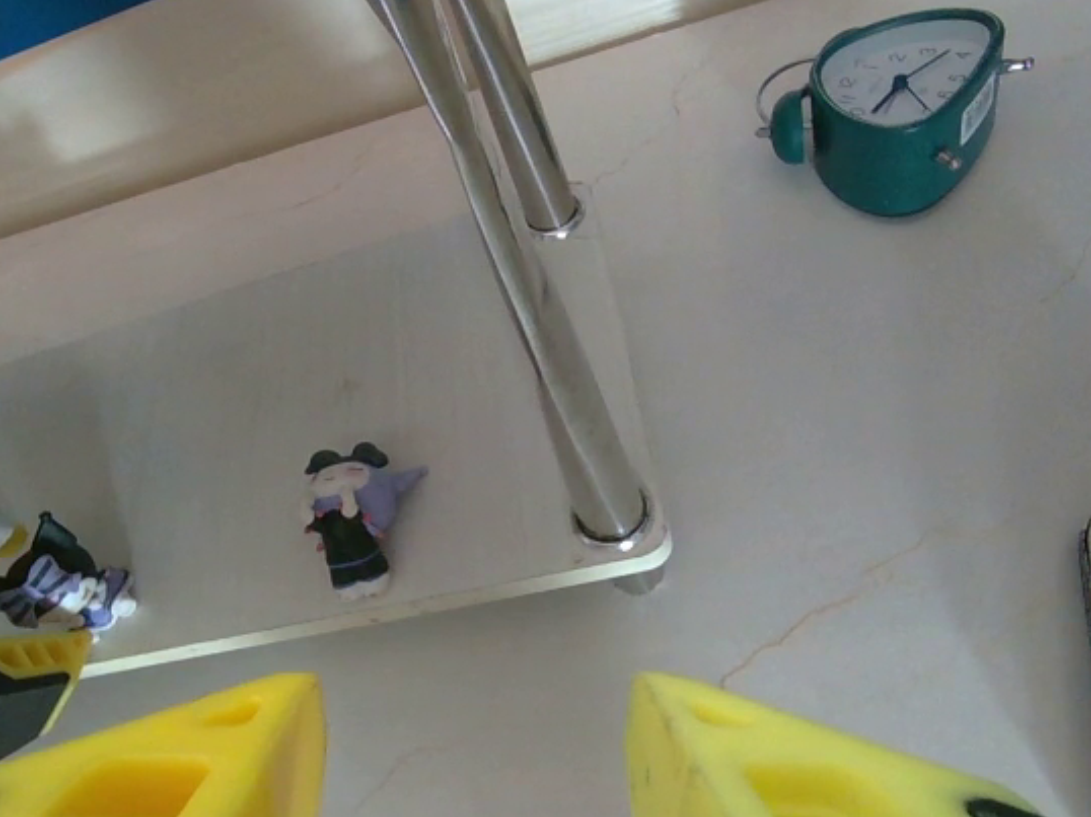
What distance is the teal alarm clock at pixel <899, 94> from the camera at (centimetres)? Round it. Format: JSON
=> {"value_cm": 37}
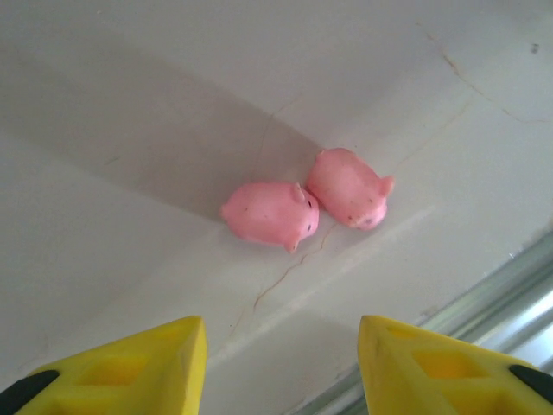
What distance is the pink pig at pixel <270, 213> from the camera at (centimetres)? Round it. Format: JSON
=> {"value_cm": 16}
